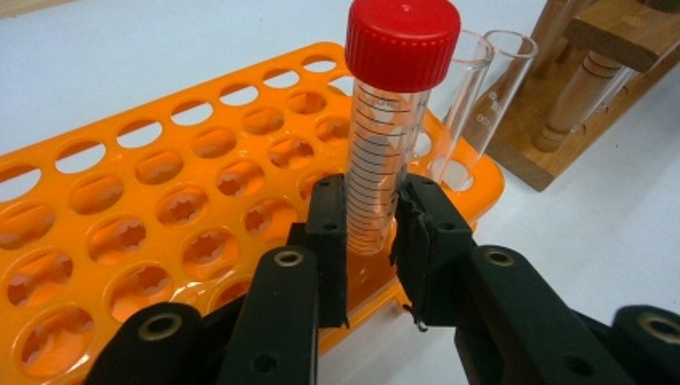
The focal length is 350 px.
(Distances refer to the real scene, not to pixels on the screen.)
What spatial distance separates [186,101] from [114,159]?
0.131ft

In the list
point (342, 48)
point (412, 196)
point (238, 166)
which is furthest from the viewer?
point (342, 48)

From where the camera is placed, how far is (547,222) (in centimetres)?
18.4

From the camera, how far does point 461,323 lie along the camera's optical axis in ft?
0.25

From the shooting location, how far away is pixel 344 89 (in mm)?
176

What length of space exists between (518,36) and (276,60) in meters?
0.12

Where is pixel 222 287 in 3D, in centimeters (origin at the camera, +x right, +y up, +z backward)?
(-3.6, -2.9, -10.6)

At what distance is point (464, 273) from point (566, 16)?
20.3cm

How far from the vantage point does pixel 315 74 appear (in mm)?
171

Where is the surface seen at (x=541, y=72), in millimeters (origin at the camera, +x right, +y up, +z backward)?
(134, 80, -230)

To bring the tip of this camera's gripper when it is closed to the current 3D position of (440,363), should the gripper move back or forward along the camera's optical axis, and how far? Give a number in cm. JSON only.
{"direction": "forward", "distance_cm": 2.7}

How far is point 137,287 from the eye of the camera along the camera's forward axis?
109 millimetres

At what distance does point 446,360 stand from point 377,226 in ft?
0.27

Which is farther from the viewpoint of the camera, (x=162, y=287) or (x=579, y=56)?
(x=579, y=56)

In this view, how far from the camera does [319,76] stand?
0.17 meters

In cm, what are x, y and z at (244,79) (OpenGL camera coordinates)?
(-4.6, 5.4, -16.6)

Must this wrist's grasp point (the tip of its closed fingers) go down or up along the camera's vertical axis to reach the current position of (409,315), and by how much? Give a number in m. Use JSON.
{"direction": "down", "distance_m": 0.045}

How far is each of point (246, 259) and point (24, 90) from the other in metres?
0.23

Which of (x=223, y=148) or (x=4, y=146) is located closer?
(x=223, y=148)

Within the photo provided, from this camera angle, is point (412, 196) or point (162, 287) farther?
point (162, 287)

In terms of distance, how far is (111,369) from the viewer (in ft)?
0.16

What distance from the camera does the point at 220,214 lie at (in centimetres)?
12.2

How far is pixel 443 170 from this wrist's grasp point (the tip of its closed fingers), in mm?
36

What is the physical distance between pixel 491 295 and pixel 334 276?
3.3 centimetres

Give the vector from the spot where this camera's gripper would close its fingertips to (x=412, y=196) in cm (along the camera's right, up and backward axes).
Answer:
(0.9, 0.7, 2.4)

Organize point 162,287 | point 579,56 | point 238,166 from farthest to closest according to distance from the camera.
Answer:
point 579,56
point 238,166
point 162,287

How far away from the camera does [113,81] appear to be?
23.5cm
